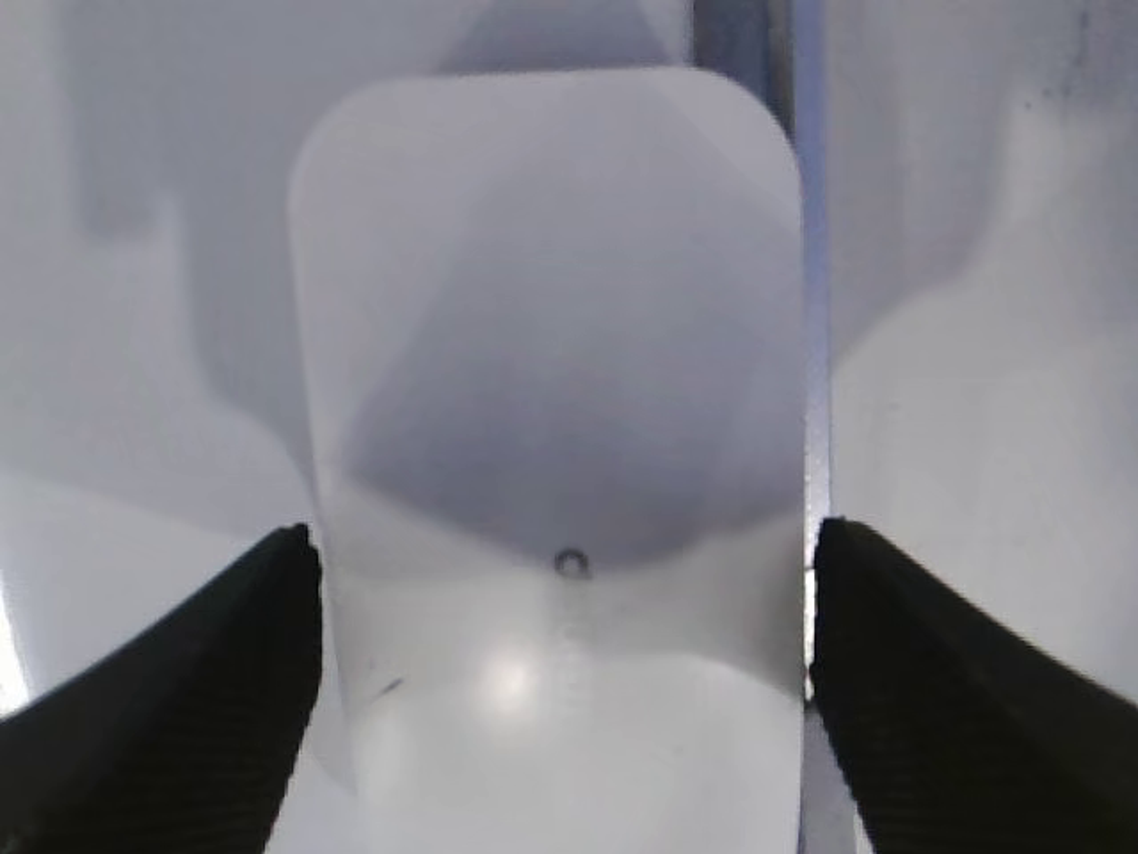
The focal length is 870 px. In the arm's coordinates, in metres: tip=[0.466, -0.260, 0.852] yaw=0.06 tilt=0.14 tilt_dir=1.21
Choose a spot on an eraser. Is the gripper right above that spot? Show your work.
Eraser: pixel (553, 356)
Where the gripper would land: (564, 577)
Error right in the image ≈ -0.001 m
Error up in the image ≈ 0.031 m
Image right, in the arm's axes = (cos(yaw), sin(yaw)) = (cos(0.06), sin(0.06)) = (0.998, 0.060)
Image up, in the arm's axes = (-sin(yaw), cos(yaw)) = (-0.060, 0.998)
Move = error right · image right + error up · image up = -0.001 · (0.998, 0.060) + 0.031 · (-0.060, 0.998) = (-0.003, 0.031) m
New position = tip + move = (0.466, -0.260) + (-0.003, 0.031) = (0.463, -0.229) m
Distance to move = √((-0.003)² + 0.031²) = 0.031 m
Lined up (within 0.02 m)? 0.031 ≥ 0.02, so no
